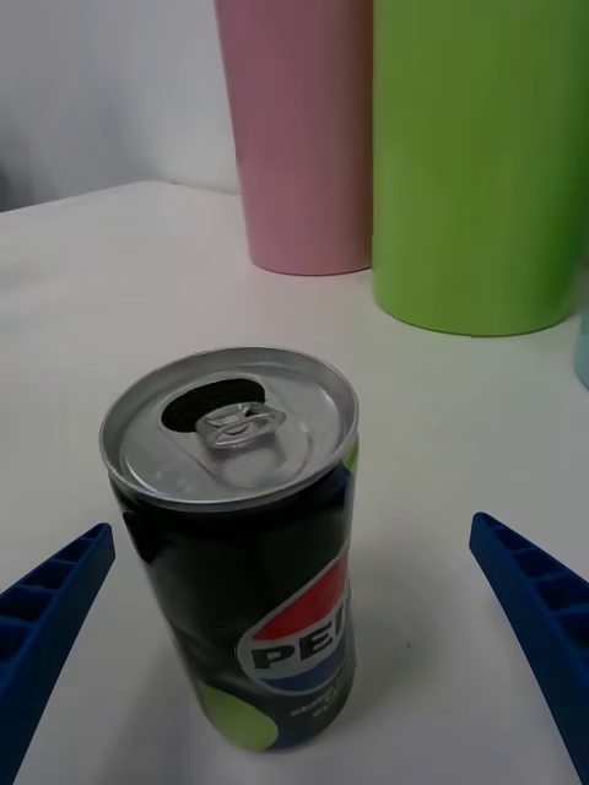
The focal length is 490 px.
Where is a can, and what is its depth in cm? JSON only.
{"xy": [239, 499], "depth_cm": 8.1}
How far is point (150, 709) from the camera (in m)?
0.15
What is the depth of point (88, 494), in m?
0.23
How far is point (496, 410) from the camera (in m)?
0.26
